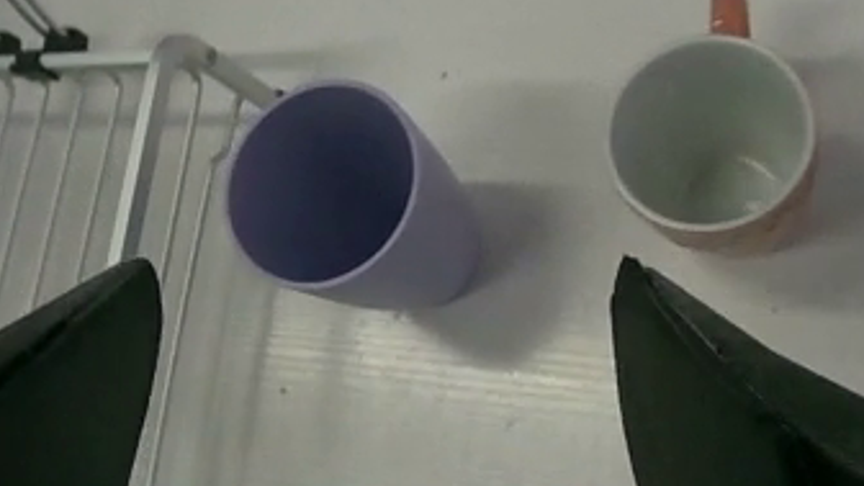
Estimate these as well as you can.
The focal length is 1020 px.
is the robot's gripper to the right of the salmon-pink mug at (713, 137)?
no
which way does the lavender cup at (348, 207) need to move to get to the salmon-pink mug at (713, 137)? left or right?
right
